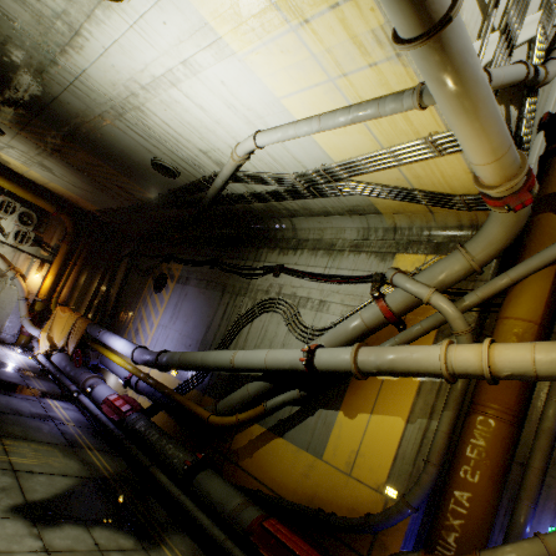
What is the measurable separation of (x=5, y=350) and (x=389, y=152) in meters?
16.0

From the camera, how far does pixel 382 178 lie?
7.64 metres

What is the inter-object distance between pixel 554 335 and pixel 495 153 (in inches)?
130

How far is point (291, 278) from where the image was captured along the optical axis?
10.4m

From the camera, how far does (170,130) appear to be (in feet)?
28.4

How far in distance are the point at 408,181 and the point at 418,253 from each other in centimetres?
163

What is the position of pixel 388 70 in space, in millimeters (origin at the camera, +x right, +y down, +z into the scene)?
(1331, -2541, 5353)

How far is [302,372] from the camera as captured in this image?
757 cm

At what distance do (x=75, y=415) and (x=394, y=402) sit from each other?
859 centimetres

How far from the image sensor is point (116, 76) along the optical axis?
7.47 metres

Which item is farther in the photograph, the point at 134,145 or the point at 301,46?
the point at 134,145

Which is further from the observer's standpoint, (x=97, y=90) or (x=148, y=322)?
(x=148, y=322)

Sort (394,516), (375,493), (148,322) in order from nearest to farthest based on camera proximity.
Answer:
(394,516) → (375,493) → (148,322)

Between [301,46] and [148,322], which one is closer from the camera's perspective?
[301,46]

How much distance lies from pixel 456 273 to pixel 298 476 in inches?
191

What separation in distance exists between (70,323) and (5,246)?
15.7 ft

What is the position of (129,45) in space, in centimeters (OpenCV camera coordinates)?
(-242, -371, 654)

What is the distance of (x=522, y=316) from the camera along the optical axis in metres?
6.47

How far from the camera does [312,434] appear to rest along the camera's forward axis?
8.06 meters

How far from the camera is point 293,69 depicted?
5.85 metres

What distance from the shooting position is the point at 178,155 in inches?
380

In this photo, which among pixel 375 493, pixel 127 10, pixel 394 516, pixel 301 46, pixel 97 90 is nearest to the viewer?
pixel 301 46

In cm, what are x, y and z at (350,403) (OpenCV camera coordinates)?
(140, 249, 784)
